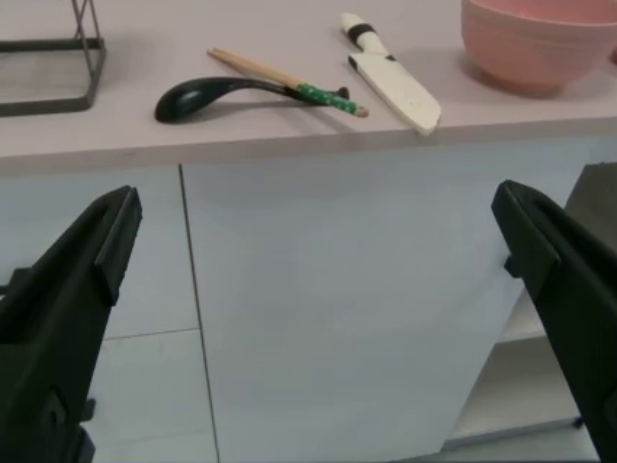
Point (153, 302) closer than point (323, 408)?
1. Yes
2. No
-> 1
Which object has the greater depth, point (414, 418) or point (201, 64)?
1. point (201, 64)
2. point (414, 418)
-> 2
Point (530, 64) is less than 8 inches from camera, true?
1. Yes
2. No
-> 2
what depth is point (151, 399) at
1. 44 inches
2. 23 inches
-> 2
